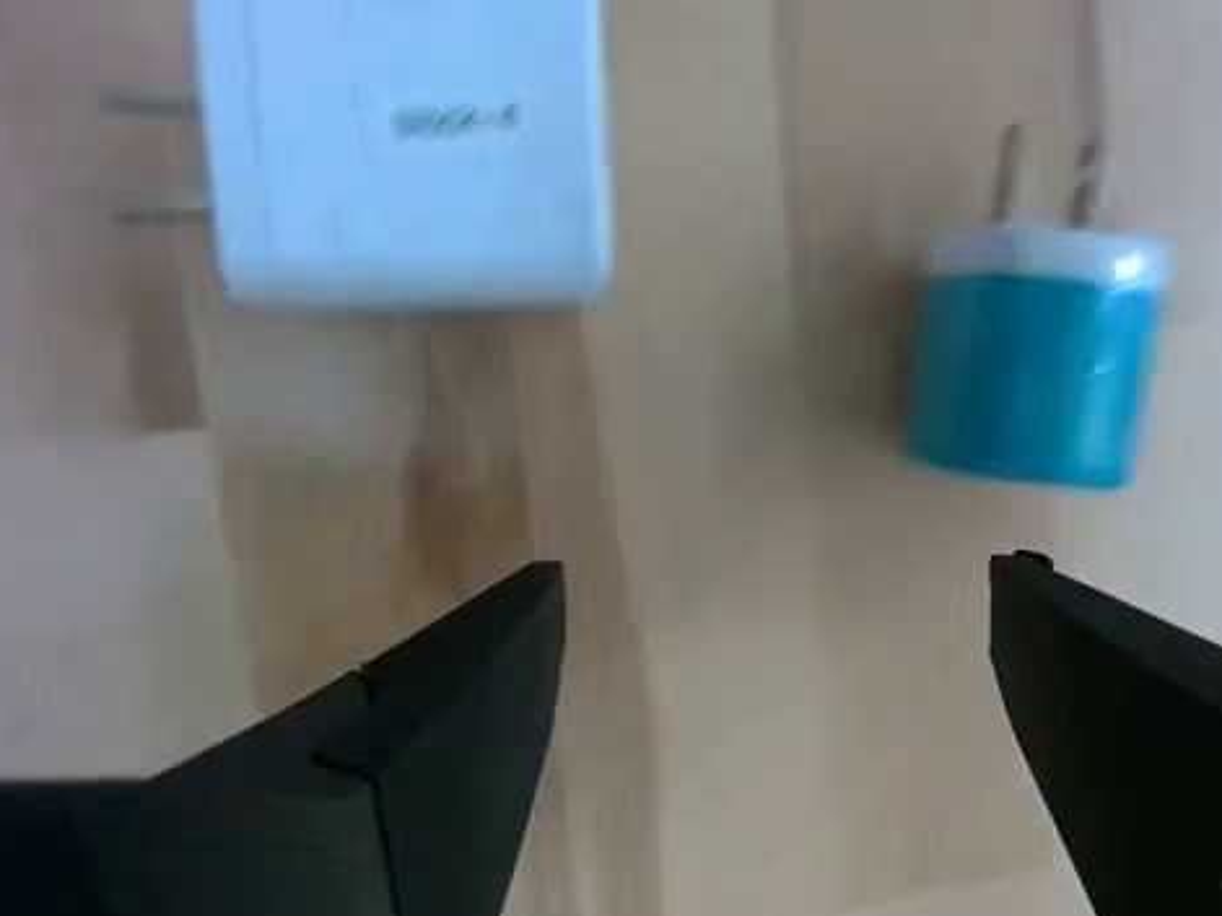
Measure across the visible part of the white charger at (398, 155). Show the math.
Real size ≈ 4.4 cm
Opposite edges: (208, 155), (605, 155)
Apparent size = 605 - 208 = 397 px
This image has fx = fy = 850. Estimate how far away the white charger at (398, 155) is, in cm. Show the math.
Depth = focal length × real size / apparent size = 850 × 4.4 / 397 = 9.4 cm
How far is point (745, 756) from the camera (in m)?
0.146
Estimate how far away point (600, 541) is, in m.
0.136
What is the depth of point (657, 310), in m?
0.134
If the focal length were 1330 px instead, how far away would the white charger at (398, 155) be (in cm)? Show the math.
Depth = focal length × real size / apparent size = 1330 × 4.4 / 397 = 14.7 cm
